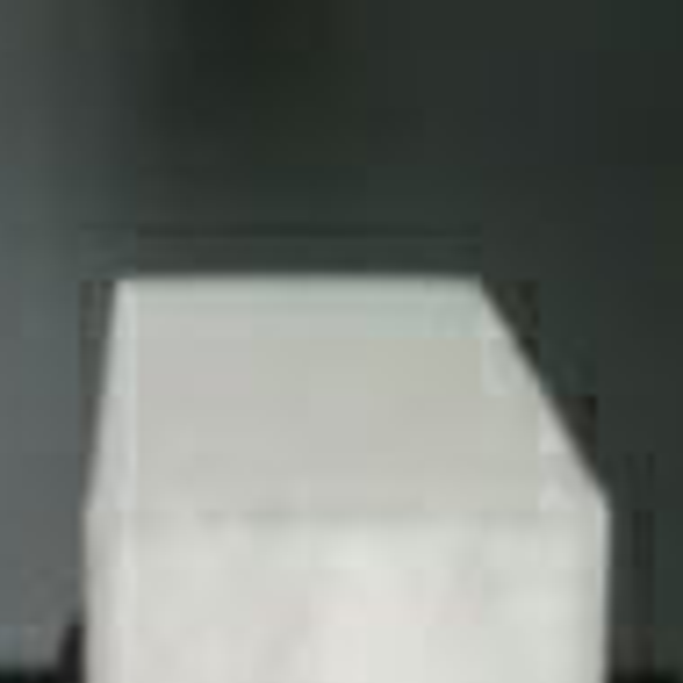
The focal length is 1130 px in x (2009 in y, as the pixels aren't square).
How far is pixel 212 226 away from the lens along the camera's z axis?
145 mm

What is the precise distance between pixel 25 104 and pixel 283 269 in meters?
0.036

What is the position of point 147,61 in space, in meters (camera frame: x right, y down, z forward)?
(-0.024, -0.019, 0.137)

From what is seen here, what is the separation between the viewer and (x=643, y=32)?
0.502 feet

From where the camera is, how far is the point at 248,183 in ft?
0.473

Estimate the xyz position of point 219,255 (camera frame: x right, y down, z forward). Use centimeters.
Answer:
(-1.6, -0.6, 14.6)

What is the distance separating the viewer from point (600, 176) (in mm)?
157

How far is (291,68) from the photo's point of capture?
0.142 m

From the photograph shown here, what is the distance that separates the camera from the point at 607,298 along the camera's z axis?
0.163 metres

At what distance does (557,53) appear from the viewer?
151 mm

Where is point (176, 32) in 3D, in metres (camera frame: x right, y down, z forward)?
(-0.020, -0.021, 0.137)

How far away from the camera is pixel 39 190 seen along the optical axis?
13.8 cm

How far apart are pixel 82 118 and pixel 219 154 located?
0.057ft

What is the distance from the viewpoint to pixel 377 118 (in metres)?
0.146
